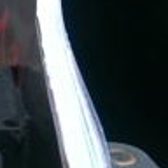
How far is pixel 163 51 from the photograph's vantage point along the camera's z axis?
140.9 centimetres

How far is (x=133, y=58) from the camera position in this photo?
1.470 m

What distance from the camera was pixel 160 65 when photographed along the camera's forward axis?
1.415 meters

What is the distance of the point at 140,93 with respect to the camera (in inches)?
56.83

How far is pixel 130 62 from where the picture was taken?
1.474 m

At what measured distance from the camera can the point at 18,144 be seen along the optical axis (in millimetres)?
81
